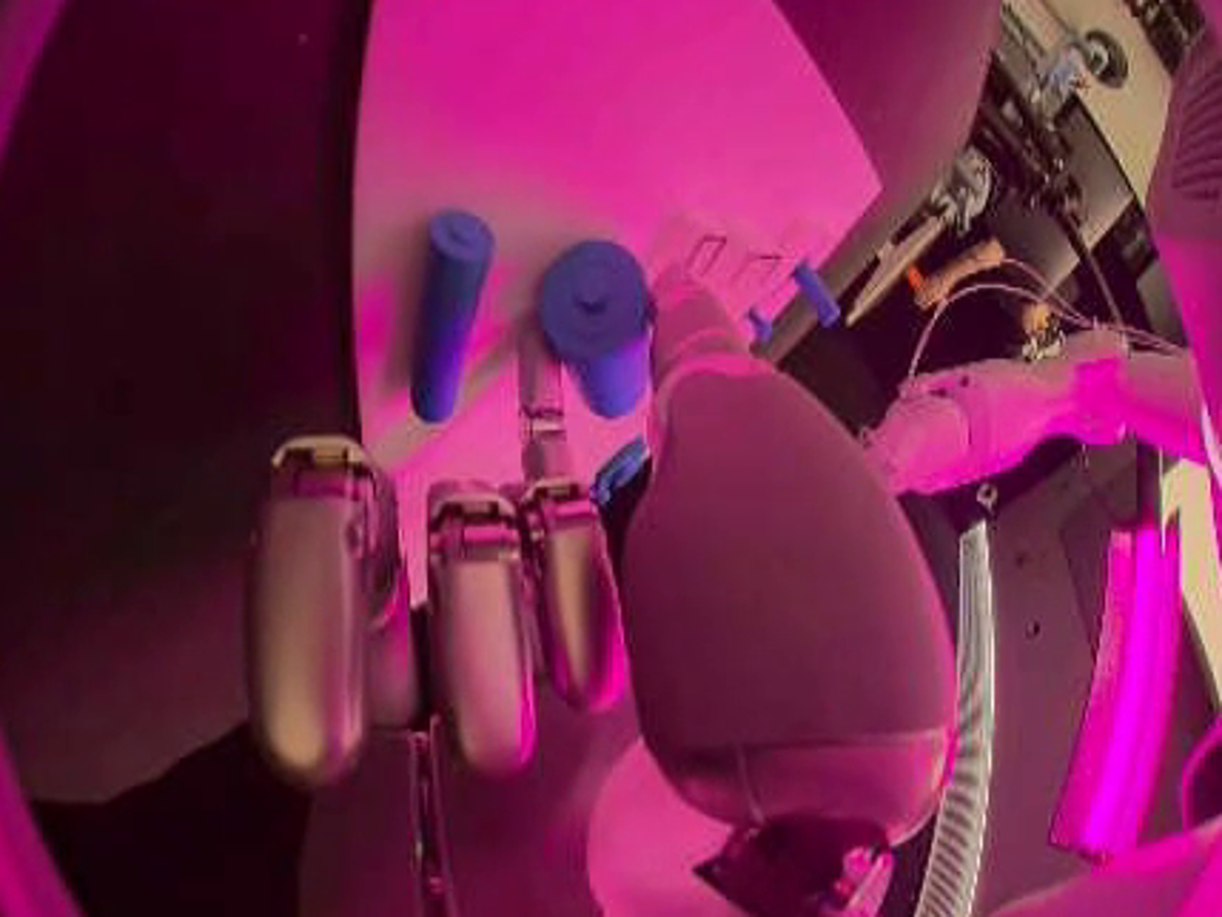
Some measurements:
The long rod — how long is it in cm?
4.8 centimeters
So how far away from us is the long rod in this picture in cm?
7.9 centimeters
